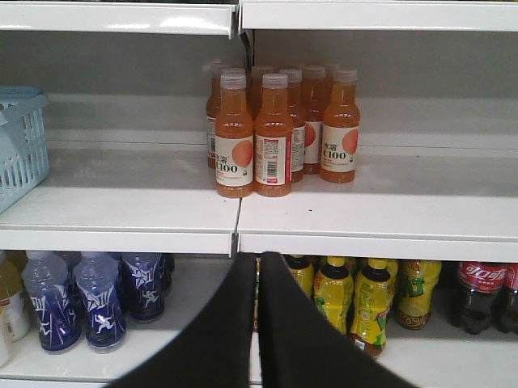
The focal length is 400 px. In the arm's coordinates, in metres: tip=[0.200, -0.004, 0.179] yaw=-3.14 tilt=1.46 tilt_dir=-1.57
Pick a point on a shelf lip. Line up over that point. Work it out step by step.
Shelf lip: at (191, 19)
Where the gripper would land: below the picture
Error right in the picture: about -0.071 m
Error up in the picture: about 0.390 m
Picture right, in the arm's axes = (cos(yaw), sin(yaw)) = (cos(-3.14), sin(-3.14)) = (-1.000, -0.002)
Picture up, in the arm's axes = (-sin(yaw), cos(yaw)) = (0.002, -1.000)
Move = error right * picture right + error up * picture up = -0.071 * (-1.000, -0.002) + 0.390 * (0.002, -1.000) = (0.072, -0.390) m
Goal = tip + move = (0.200, -0.004) + (0.072, -0.390) = (0.272, -0.394) m
Distance to move = sqrt(0.072^2 + (-0.390)^2) = 0.397 m
Lined up to begin with (within 0.02 m)? 0.397 >= 0.02, so no
